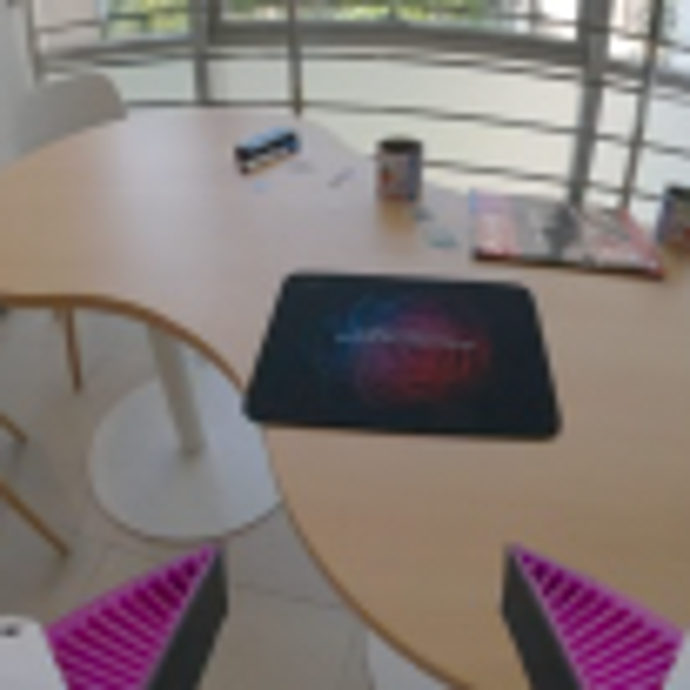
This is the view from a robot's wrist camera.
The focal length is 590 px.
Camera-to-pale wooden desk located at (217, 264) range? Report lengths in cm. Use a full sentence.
In camera coordinates, the pale wooden desk located at (217, 264) has a depth of 75cm.
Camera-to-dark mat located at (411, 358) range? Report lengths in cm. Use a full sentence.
In camera coordinates, the dark mat located at (411, 358) has a depth of 60cm.
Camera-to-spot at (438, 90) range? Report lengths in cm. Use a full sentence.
In camera coordinates, the spot at (438, 90) has a depth of 203cm.
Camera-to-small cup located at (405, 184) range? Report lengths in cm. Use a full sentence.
In camera coordinates, the small cup located at (405, 184) has a depth of 86cm.
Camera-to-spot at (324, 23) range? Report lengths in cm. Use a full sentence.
In camera coordinates, the spot at (324, 23) has a depth of 197cm.
